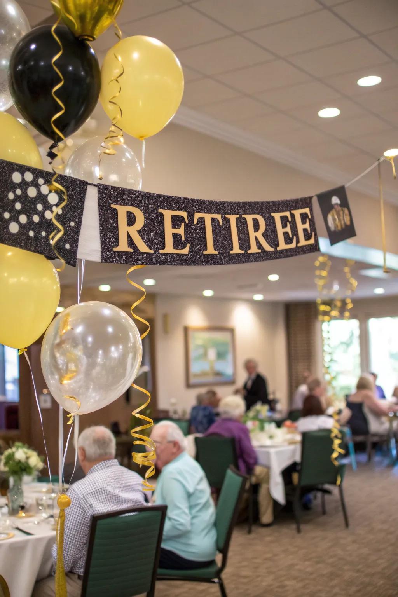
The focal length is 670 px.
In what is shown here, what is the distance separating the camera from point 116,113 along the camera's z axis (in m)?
1.95

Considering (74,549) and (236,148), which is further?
(236,148)

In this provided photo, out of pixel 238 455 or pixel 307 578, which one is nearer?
pixel 307 578

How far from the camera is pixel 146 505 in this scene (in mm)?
3271

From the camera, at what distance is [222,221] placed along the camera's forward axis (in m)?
2.06

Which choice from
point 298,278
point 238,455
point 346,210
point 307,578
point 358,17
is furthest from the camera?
point 298,278

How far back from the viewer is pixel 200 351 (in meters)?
12.7

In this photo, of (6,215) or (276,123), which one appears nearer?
(6,215)

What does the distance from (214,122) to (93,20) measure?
3279 mm

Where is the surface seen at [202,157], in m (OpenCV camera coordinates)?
(0.03, -1.11, 5.25)

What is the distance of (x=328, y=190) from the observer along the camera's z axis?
283cm

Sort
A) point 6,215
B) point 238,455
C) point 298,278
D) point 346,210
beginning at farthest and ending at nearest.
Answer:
1. point 298,278
2. point 238,455
3. point 346,210
4. point 6,215

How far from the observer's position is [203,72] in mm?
4078

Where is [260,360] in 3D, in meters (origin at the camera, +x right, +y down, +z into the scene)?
(1.35, 1.37, 14.61)

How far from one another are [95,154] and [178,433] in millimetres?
2284

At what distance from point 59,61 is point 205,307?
37.3ft

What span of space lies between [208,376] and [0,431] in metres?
4.43

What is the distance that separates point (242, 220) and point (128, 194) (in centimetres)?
41

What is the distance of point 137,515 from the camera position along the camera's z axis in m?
3.08

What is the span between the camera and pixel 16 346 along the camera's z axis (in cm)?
194

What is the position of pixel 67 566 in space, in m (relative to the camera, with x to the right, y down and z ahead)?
(-0.62, 1.27, 3.15)

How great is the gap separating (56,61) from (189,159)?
342 centimetres

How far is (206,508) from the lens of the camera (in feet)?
12.6
